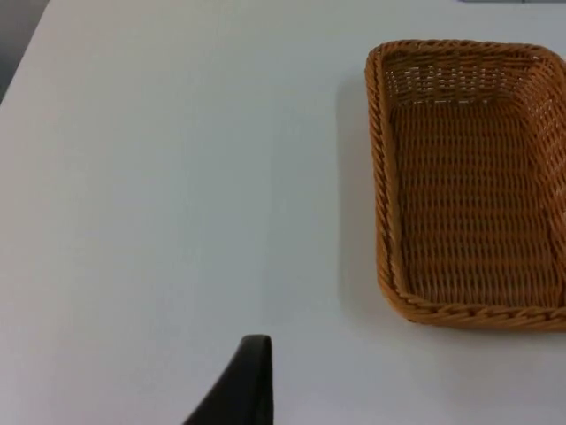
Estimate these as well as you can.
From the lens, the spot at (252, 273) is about 46.6cm away.
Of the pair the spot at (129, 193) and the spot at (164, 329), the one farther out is the spot at (129, 193).
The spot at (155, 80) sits 60.3cm from the camera.
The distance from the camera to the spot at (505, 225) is 48.8cm.
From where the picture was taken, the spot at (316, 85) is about 60.2cm away.
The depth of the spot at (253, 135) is 55.8cm.
